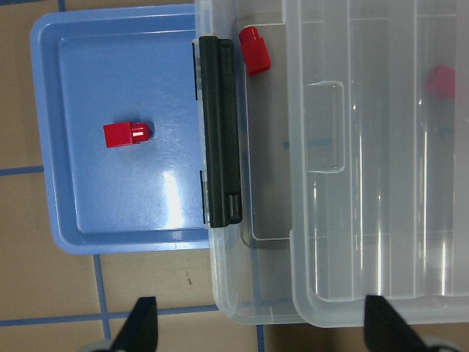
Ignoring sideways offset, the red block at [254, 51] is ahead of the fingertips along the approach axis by 0.301 m.
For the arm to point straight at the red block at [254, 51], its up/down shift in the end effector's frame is 0.190 m up.
